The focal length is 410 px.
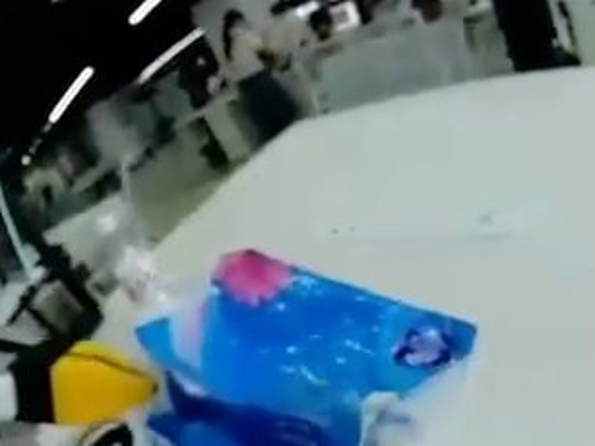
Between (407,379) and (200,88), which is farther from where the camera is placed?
(200,88)

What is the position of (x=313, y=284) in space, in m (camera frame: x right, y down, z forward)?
(0.007, 0.027, 0.183)

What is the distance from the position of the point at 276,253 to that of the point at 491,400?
0.372m

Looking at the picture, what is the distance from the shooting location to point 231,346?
0.543 ft

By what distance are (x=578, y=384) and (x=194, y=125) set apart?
16.104ft

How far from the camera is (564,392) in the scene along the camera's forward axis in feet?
0.671

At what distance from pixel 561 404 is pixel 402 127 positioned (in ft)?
2.112

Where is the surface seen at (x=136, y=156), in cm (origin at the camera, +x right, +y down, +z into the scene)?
(-206.9, -91.1, 497.3)

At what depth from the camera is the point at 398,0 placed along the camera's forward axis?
2973 mm

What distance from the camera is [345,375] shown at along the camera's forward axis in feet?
0.441

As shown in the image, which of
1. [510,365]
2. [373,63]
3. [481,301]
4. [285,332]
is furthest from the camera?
[373,63]

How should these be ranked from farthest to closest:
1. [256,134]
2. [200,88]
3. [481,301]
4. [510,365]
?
1. [200,88]
2. [256,134]
3. [481,301]
4. [510,365]

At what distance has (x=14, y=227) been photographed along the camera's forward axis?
24.99 inches

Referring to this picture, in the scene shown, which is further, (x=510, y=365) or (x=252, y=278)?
(x=510, y=365)

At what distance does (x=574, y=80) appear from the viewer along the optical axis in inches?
24.87

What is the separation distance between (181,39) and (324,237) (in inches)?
181.61

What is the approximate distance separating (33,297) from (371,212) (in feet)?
2.026

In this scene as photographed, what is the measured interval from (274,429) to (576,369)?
212mm

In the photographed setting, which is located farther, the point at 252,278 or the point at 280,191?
the point at 280,191

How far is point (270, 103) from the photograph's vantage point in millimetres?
3707

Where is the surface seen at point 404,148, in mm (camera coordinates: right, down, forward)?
(174, -129, 668)

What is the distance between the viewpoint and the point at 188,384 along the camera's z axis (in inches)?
6.12

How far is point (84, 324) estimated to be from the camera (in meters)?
0.682
